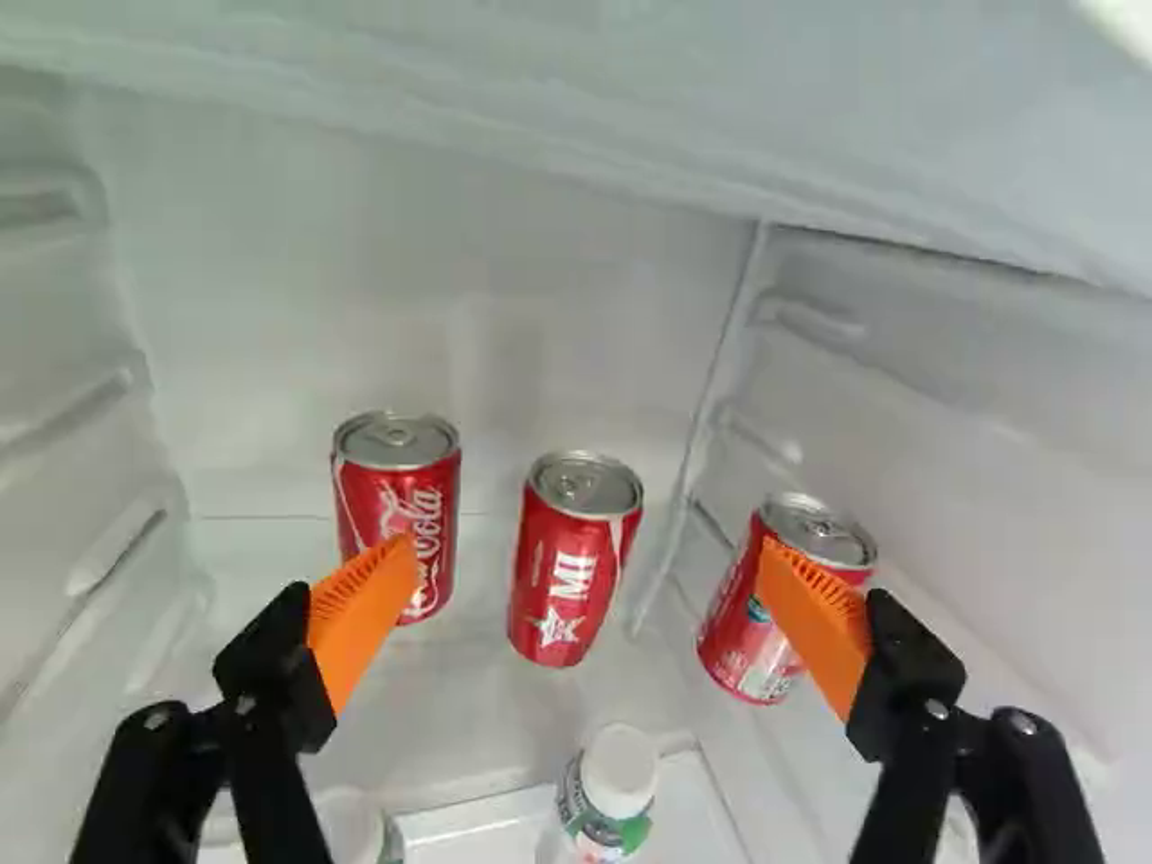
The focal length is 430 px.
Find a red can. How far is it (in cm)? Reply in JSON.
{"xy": [575, 564], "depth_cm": 19.1}
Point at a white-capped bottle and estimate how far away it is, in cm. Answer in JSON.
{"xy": [620, 774], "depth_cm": 22.0}
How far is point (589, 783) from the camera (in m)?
0.22
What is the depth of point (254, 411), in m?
0.26
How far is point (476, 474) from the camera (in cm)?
32.4
